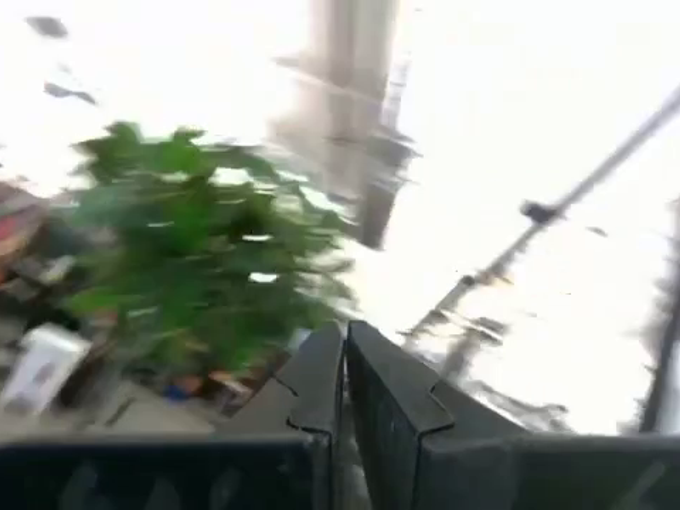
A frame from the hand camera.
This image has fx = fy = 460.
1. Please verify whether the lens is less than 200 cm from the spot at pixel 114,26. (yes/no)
No.
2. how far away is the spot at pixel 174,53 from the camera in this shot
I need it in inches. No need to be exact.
140
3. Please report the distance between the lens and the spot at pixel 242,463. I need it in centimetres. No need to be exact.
3
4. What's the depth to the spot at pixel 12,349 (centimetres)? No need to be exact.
414
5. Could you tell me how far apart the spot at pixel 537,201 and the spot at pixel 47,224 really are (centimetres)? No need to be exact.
437
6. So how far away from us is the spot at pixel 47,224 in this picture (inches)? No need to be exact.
165
